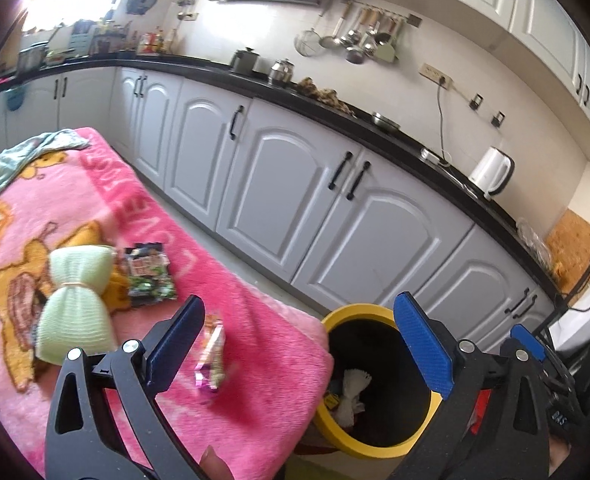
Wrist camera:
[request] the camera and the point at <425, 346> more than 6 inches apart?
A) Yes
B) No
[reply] B) No
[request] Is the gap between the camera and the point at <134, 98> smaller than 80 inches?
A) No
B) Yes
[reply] B) Yes
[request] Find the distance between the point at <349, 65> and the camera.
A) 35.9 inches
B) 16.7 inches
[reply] A) 35.9 inches
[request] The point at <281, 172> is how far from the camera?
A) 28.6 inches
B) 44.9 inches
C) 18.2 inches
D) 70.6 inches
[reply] A) 28.6 inches
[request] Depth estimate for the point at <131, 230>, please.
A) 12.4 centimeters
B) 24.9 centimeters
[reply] B) 24.9 centimeters
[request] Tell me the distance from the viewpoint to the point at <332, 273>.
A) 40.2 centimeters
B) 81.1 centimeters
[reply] B) 81.1 centimeters
